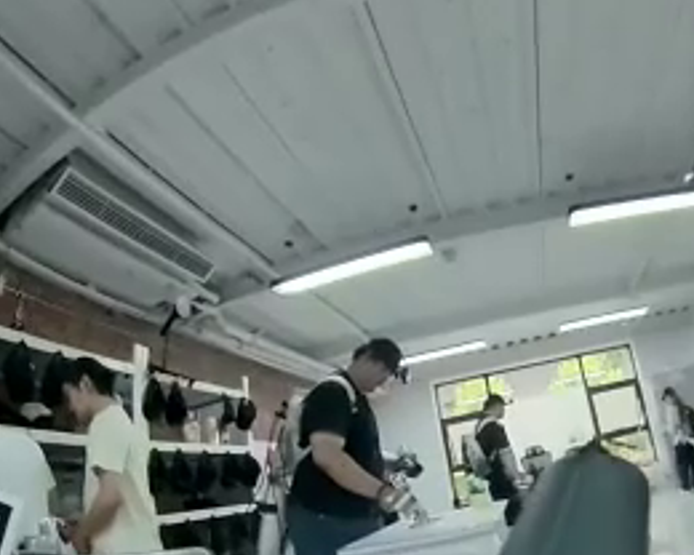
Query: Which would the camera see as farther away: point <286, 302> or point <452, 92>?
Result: Point <286, 302>.
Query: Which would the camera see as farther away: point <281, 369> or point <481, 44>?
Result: Point <281, 369>.
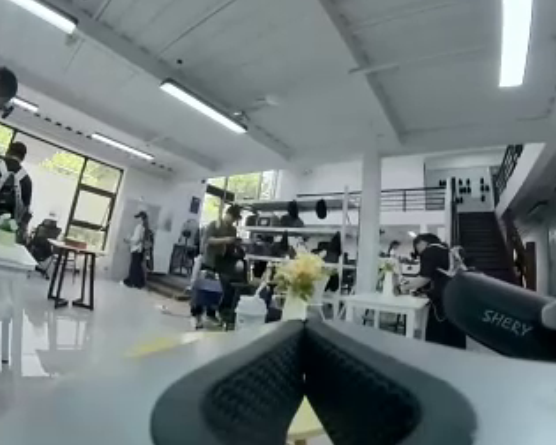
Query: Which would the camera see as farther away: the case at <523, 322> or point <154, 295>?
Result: Point <154, 295>.
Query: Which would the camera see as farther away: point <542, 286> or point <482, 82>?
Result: Point <542, 286>.
